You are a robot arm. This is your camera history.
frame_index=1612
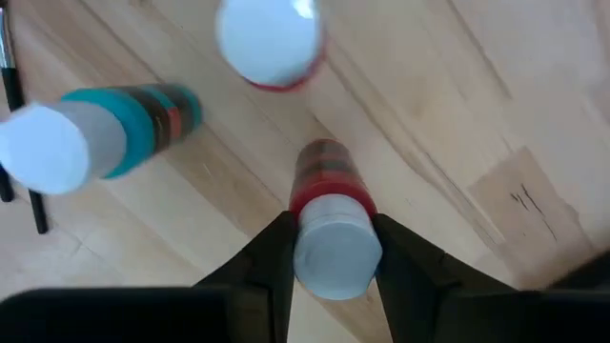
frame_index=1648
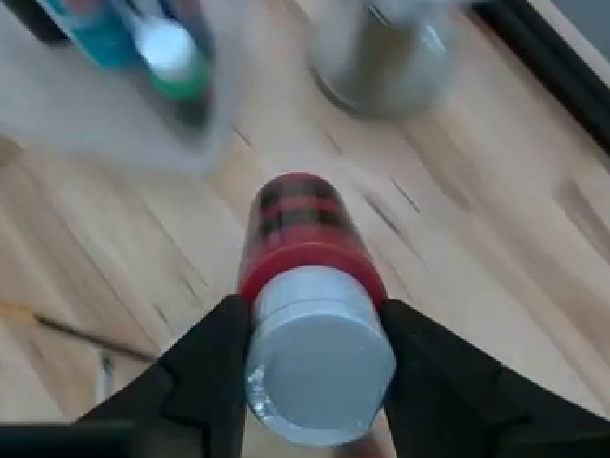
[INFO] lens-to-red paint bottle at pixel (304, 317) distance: 86 mm
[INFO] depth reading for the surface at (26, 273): 356 mm
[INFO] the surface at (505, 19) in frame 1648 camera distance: 376 mm
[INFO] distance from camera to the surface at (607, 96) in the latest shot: 366 mm
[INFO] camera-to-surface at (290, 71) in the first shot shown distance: 84 mm
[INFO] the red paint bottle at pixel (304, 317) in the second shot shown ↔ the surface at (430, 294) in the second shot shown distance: 290 mm
